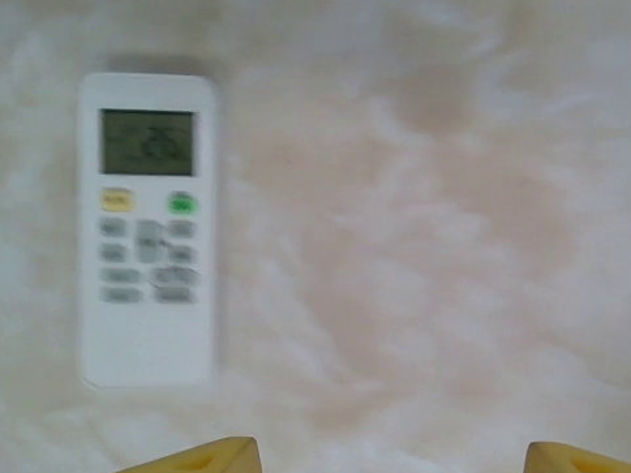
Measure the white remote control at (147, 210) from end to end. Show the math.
Real size ≈ 12.8 cm
Edges: (147, 74), (147, 386)
Apparent size = 386 - 74 = 312 px
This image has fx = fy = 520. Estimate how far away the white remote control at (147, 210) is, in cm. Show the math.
Depth = focal length × real size / apparent size = 520 × 12.8 / 312 = 21.3 cm
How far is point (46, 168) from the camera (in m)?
0.220
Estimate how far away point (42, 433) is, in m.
0.223
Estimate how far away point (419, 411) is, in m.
0.237
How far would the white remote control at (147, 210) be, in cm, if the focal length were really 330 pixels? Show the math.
Depth = focal length × real size / apparent size = 330 × 12.8 / 312 = 13.5 cm
